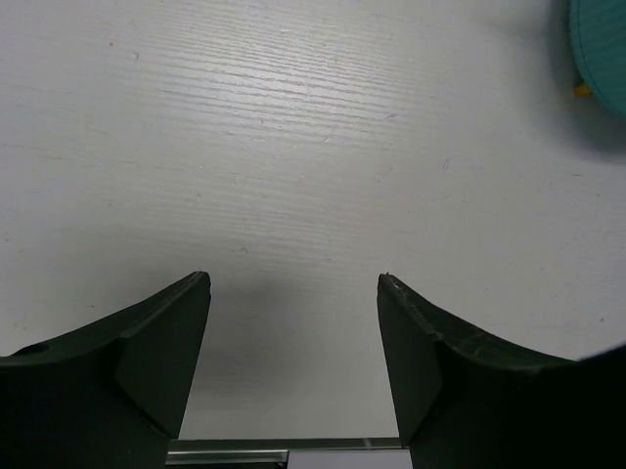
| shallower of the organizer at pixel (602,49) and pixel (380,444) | The organizer at pixel (602,49). |
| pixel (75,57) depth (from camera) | 20.4 centimeters. |
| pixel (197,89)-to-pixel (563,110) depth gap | 4.3 centimeters. |
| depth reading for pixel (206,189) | 22.9 centimeters. |
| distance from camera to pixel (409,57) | 23.5 centimeters. |
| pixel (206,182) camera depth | 22.8 centimeters. |
